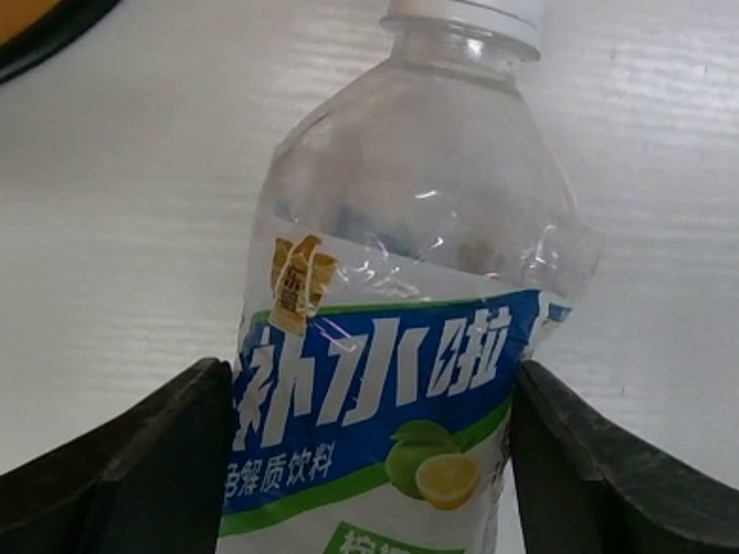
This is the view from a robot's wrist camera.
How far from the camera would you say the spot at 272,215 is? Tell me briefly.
I'd say 13.4 centimeters.
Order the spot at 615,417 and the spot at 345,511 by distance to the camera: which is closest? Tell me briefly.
The nearer one is the spot at 345,511.
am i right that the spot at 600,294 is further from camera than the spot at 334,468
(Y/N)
Y
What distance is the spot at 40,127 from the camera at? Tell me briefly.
It's 19.0 centimeters away.
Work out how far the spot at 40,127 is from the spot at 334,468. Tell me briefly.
My estimate is 12.1 centimeters.
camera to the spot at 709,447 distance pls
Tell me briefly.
That's 19.6 centimeters.
